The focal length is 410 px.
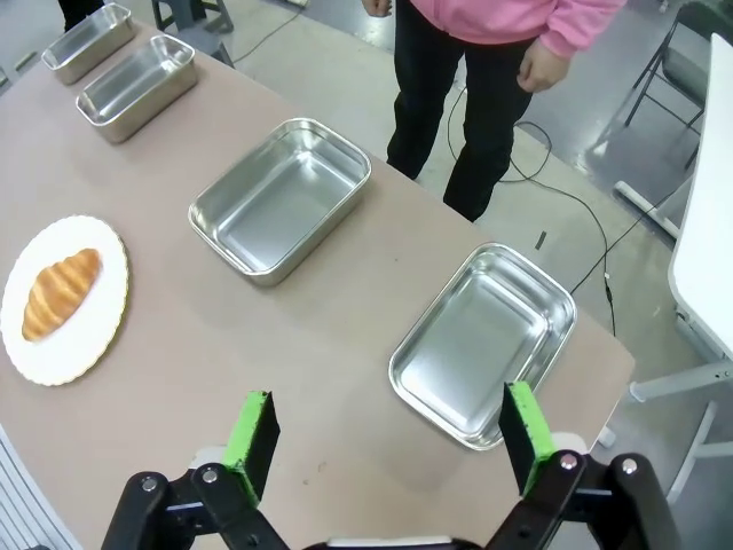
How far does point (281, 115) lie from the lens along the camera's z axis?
525 mm

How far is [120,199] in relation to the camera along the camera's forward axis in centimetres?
47.5

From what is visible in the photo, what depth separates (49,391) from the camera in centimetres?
38.1

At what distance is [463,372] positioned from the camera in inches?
16.29

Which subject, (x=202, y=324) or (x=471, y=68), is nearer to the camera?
(x=202, y=324)

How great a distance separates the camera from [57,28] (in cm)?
195.0

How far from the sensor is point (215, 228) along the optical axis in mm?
457

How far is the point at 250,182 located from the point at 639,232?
1.708 meters

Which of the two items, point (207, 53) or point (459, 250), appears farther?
point (207, 53)

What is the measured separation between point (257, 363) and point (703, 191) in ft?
2.455

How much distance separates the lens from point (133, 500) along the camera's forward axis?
0.077 metres

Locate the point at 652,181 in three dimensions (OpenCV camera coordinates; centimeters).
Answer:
(139.3, -49.8, 163.4)

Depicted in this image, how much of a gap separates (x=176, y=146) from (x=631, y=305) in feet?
5.288

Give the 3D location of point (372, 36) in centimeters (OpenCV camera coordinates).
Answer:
(3.0, -131.8, 192.7)

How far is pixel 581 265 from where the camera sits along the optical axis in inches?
57.41

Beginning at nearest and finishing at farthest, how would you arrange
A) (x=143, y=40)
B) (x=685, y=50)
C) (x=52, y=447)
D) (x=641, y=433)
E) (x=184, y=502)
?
(x=184, y=502) → (x=52, y=447) → (x=143, y=40) → (x=641, y=433) → (x=685, y=50)

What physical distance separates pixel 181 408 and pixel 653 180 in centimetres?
212.6

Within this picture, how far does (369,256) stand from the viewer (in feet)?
1.490

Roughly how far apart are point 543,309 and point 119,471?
0.496 meters

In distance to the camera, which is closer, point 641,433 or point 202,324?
point 202,324

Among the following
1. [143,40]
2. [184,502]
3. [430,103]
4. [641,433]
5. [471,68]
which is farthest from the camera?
[641,433]

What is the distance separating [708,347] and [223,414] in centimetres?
182.2

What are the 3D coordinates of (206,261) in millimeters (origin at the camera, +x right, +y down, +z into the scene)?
(-183, -25, 447)
